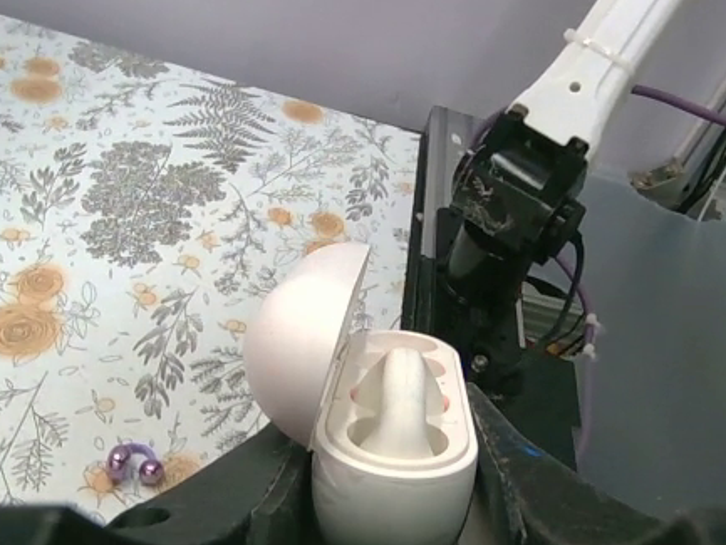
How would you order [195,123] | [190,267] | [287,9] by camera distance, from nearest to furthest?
[190,267] < [195,123] < [287,9]

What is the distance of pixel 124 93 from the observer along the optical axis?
0.629 meters

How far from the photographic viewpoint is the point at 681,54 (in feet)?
2.185

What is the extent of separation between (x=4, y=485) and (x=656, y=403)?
1.444 ft

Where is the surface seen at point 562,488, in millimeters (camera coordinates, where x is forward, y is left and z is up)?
(82, -26, -28)

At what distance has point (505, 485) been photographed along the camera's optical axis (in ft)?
0.275

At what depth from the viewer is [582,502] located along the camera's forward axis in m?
0.077

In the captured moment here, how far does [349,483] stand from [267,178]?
51.3 centimetres

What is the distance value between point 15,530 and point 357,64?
0.717 m

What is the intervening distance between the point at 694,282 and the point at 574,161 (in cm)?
29.8

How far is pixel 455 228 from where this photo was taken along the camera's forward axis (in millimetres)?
584

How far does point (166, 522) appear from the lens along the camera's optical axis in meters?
0.070

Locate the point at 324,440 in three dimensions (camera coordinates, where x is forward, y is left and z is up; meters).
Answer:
(0.094, 0.005, -0.024)

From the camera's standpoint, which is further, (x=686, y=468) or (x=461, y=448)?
(x=686, y=468)

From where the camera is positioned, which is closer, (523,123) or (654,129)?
(523,123)

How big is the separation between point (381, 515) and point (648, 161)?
2.475 feet

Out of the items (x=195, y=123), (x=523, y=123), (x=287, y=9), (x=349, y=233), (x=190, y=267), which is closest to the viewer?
(x=523, y=123)

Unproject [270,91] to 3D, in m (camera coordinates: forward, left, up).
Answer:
(0.740, 0.100, 0.197)

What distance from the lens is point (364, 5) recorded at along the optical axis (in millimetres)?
672

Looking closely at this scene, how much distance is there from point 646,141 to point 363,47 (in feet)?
1.090

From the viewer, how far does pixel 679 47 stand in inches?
26.04

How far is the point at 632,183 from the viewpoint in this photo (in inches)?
29.28

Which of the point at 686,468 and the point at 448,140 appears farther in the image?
the point at 448,140
